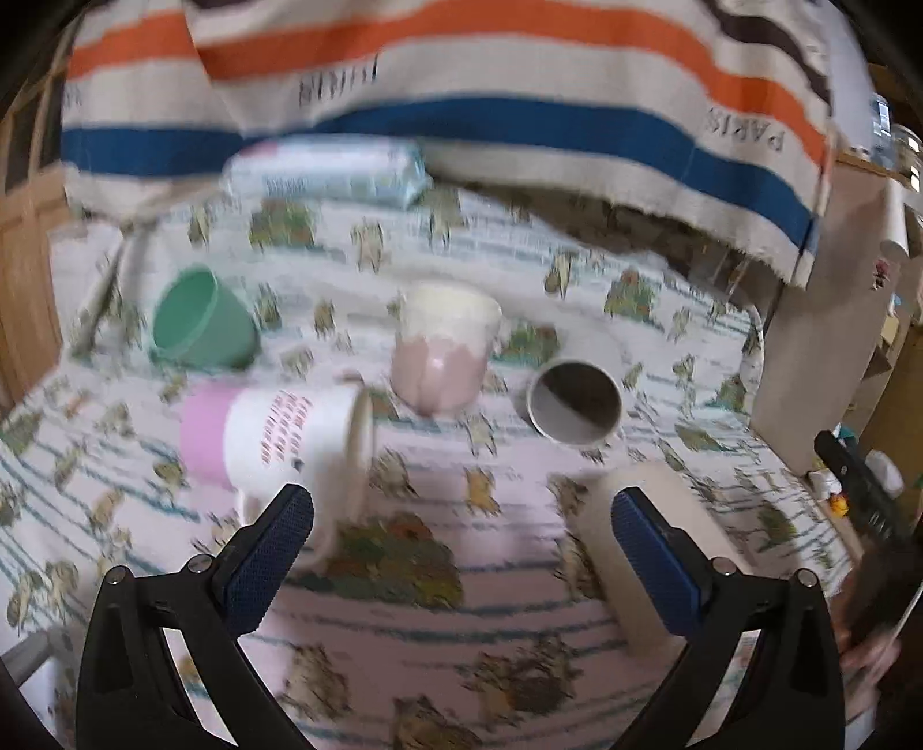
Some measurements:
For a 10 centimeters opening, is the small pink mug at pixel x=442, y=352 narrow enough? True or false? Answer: true
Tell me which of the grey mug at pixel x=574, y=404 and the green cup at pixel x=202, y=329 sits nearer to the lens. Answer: the green cup
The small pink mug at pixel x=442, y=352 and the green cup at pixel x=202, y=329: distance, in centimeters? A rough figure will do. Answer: 21 centimeters
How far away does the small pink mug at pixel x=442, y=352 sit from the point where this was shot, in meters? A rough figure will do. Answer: 0.26 meters
